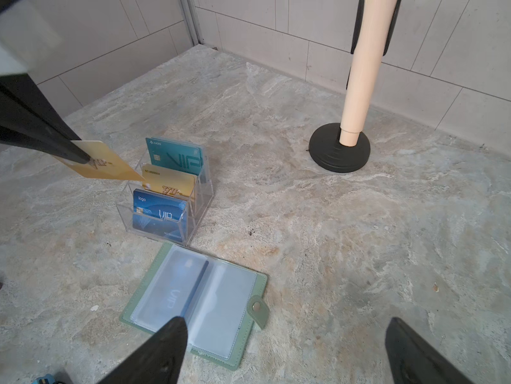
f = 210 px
Would nudging the tan credit card seen at (98, 164) a little to the right in the camera's view make the gap between the tan credit card seen at (98, 164) and the gripper smaller or larger?

smaller

Ranking the objects by how close they appear to the image's bottom edge, closest first, does the light blue credit card seen at (171, 292) rank above the tan credit card seen at (98, 164)?

yes

If this photo were mirrored horizontally, on which side of the light blue credit card seen at (171, 292) would the gripper appear, left or right?

left

